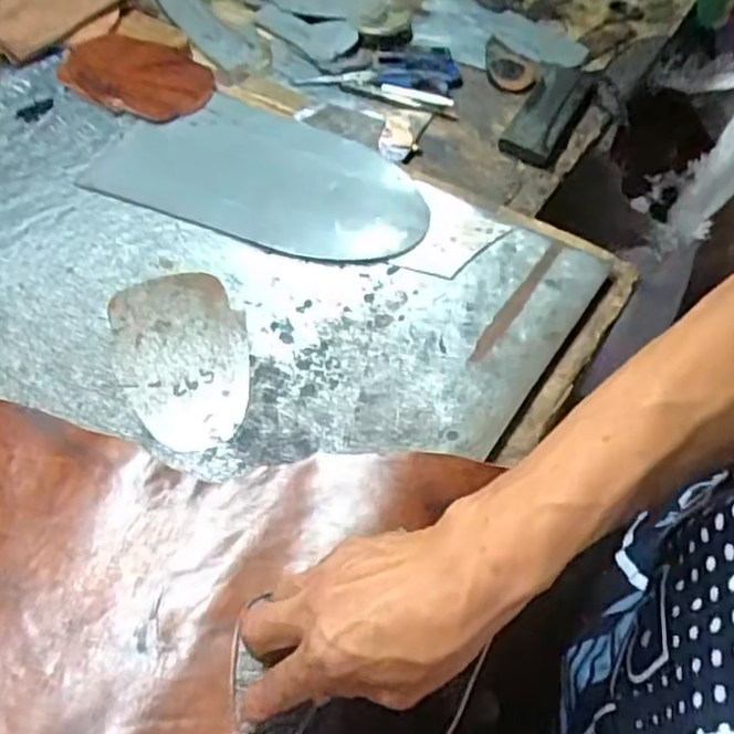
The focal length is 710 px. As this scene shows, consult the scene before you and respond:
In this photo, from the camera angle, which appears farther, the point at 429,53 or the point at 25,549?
the point at 429,53

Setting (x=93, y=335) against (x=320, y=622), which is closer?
(x=320, y=622)

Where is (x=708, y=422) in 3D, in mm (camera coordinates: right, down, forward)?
(157, 26, 328)

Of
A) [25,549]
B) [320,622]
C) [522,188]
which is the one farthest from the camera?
[522,188]

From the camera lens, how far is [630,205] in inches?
41.97

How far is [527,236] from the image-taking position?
0.586 metres

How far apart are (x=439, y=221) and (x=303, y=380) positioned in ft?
0.628

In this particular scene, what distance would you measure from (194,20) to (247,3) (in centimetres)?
6.7

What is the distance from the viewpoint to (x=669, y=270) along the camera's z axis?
114.4 cm

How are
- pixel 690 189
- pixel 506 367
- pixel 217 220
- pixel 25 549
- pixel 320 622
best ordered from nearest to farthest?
pixel 320 622, pixel 25 549, pixel 506 367, pixel 217 220, pixel 690 189

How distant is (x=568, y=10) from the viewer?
90.3 cm

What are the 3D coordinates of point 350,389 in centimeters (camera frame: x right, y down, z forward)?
(-1.2, 1.6, 51.4)

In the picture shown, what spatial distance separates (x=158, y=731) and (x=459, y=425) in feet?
0.853

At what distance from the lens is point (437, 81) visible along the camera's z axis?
766 millimetres

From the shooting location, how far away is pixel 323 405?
0.507 meters

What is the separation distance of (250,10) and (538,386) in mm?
586

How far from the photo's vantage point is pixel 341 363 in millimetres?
527

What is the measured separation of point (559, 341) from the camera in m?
0.528

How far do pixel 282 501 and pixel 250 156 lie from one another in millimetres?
341

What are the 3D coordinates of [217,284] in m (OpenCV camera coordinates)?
(-0.120, -0.066, 0.568)

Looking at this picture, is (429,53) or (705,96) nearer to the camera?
(429,53)

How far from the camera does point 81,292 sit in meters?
0.562

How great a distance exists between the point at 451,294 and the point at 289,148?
0.722 ft
